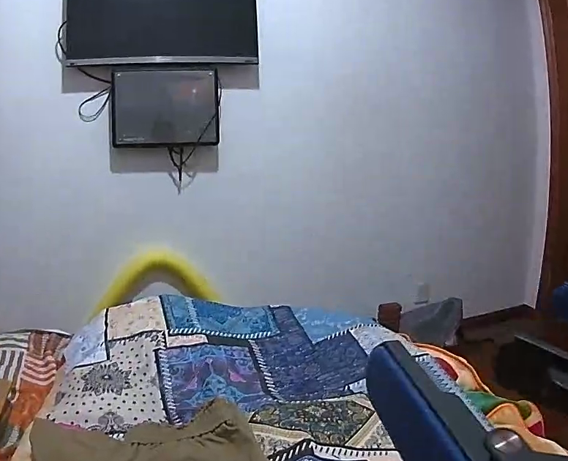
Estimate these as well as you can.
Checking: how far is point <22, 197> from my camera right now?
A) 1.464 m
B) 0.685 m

A)

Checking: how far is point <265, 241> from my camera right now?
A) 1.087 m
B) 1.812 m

B)

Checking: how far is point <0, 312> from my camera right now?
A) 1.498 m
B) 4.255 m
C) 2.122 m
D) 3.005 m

A)

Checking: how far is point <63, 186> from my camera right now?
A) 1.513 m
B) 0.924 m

A)

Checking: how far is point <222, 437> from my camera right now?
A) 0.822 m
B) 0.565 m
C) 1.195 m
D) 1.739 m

B)

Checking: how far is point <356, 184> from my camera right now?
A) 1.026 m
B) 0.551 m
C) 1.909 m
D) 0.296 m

C)

